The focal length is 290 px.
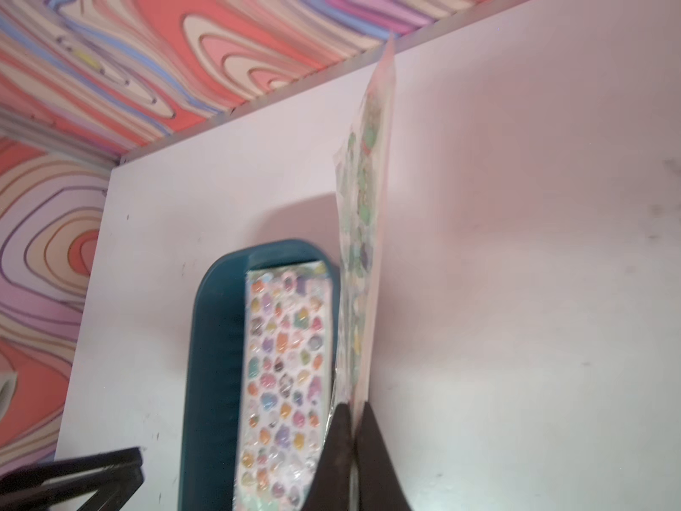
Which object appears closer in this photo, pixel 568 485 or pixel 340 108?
pixel 568 485

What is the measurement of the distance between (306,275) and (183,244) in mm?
270

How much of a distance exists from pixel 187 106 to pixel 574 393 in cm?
57.5

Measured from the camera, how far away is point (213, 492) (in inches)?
10.77

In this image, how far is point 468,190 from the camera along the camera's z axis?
23.0 centimetres

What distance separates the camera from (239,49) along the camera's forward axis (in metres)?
0.357

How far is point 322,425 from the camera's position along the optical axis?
22.3cm

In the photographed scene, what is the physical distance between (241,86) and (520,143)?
373 mm

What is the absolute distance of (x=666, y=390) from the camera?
0.153 meters

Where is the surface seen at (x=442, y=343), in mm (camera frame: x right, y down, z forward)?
(80, 64, 220)

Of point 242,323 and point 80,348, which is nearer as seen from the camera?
point 242,323

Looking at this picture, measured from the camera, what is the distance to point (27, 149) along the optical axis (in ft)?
1.814

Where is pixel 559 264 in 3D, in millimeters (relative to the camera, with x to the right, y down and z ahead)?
(150, 6, 189)

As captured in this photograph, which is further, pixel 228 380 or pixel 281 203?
pixel 281 203

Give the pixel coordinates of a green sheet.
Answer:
[361,265]

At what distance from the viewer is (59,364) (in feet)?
1.875

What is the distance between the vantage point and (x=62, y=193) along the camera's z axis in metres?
0.589

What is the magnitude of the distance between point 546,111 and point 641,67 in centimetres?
5.6
